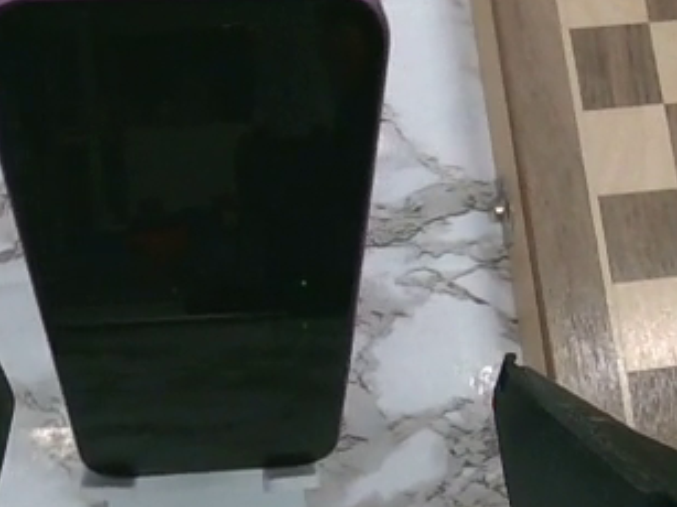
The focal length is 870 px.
Give me the direct distance from pixel (596, 278) to pixel (153, 217).
A) 11.0 in
B) 7.1 in
C) 16.9 in
D) 26.0 in
Answer: B)
What is the depth value of pixel (561, 82)?
A) 19.5 in
B) 12.3 in
Answer: B)
Which one is farther, camera-wise: pixel (552, 49) or pixel (228, 325)?
A) pixel (228, 325)
B) pixel (552, 49)
Answer: B)
Tell me which of pixel (267, 408) and pixel (184, 150) is more distant from the lens.
A) pixel (184, 150)
B) pixel (267, 408)
Answer: B)
